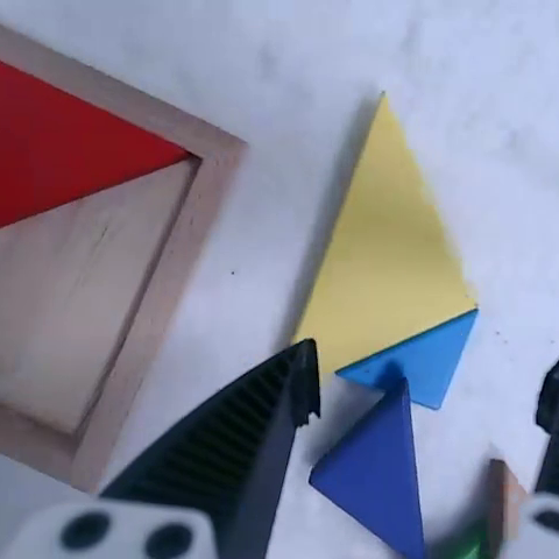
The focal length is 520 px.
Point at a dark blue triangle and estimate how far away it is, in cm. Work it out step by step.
Location: (377, 479)
Endpoints: (309, 478), (416, 467)
Size in pixels = sqrt((416 - 309)**2 + (478 - 467)**2) = 108 px
Actual size ~ 3.4 cm
Distance from the camera = focal length * actual size / size in pixels = 520 * 3.4 / 108 = 16.4 cm
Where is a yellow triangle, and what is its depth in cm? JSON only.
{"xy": [390, 262], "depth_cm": 15.9}
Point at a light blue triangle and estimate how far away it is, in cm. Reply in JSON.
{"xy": [422, 354], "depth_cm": 16.2}
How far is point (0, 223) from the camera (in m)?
0.161
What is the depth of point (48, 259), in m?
0.167
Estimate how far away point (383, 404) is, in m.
0.159
